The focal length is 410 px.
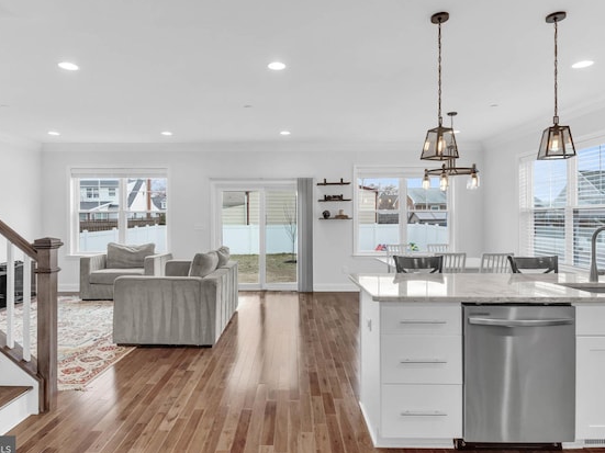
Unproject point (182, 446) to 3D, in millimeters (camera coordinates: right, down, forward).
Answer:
(-681, 1254, 2302)

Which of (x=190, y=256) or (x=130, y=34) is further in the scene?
(x=190, y=256)

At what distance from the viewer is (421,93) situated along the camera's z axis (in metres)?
4.58

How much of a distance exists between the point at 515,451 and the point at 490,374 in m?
0.49

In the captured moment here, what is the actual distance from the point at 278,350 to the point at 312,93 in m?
2.76

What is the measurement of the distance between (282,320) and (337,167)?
3253 millimetres

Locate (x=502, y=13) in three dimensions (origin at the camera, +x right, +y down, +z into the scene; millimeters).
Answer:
(1342, -1432, 2790)

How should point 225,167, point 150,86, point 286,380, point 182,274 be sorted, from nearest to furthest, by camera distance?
point 286,380, point 150,86, point 182,274, point 225,167

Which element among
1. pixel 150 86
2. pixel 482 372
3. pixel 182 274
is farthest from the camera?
pixel 182 274

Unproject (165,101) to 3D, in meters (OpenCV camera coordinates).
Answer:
(-1.61, -1.47, 4.76)

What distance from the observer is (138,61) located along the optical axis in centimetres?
357

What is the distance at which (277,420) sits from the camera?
8.64 feet

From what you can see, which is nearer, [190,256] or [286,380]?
[286,380]

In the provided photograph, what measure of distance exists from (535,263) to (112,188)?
22.5 ft

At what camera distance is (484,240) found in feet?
24.4

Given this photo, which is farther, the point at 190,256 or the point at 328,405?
the point at 190,256

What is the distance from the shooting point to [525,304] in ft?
7.30

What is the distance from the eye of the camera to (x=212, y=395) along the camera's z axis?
3.00 meters

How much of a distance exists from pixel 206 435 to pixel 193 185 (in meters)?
5.52

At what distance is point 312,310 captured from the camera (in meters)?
5.91

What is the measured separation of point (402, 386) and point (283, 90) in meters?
3.26

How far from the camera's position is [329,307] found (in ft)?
20.1

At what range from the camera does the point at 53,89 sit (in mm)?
4283
